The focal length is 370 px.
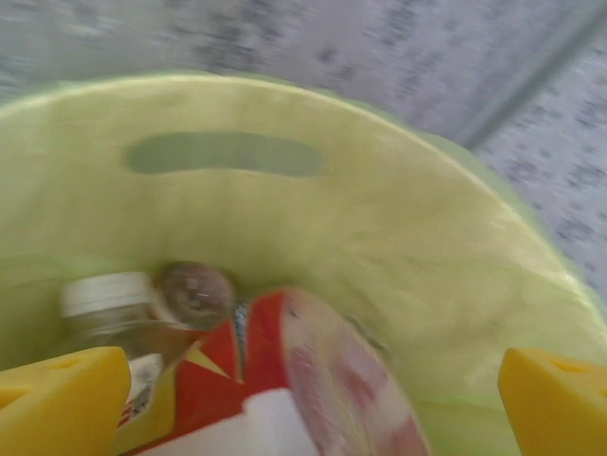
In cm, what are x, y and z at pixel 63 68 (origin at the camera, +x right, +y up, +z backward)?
(-8.4, 5.5, -12.7)

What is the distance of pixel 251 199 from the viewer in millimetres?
202

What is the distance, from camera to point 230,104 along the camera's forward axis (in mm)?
154

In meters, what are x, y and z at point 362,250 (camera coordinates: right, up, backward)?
(0.031, -0.012, -0.211)

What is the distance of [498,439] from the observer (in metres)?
0.165

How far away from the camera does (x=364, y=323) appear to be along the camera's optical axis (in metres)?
0.237

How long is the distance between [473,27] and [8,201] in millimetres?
318

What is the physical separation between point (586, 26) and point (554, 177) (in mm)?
203

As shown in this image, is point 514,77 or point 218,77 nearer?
point 218,77

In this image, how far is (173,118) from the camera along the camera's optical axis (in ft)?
0.490

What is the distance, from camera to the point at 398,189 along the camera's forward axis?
0.565 feet

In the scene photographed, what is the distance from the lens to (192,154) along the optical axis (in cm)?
16.9

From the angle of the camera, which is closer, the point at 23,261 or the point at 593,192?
the point at 23,261

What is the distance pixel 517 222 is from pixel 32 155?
183 millimetres

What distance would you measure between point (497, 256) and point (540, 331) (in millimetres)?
34

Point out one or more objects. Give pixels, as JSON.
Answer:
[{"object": "red-label bottle", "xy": [256, 379]}, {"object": "white-capped bottle", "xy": [110, 299]}]

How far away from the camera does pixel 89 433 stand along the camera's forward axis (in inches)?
3.12

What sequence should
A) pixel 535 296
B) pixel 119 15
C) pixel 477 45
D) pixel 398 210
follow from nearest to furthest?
pixel 119 15 → pixel 535 296 → pixel 398 210 → pixel 477 45
